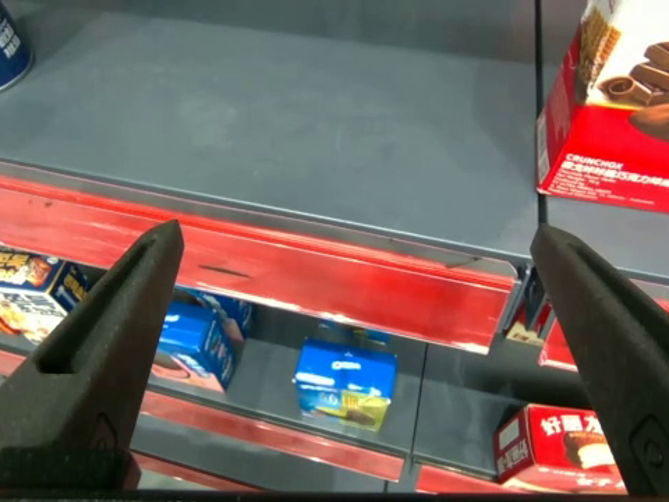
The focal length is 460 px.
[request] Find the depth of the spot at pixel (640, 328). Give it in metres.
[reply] About 0.087 metres.
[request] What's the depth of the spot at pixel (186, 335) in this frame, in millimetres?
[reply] About 495 millimetres.
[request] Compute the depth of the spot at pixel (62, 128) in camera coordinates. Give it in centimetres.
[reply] About 24.0 centimetres.
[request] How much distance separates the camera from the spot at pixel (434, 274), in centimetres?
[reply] About 19.6 centimetres.
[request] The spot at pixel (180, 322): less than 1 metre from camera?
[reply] Yep.
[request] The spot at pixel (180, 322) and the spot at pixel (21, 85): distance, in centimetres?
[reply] About 30.0 centimetres.
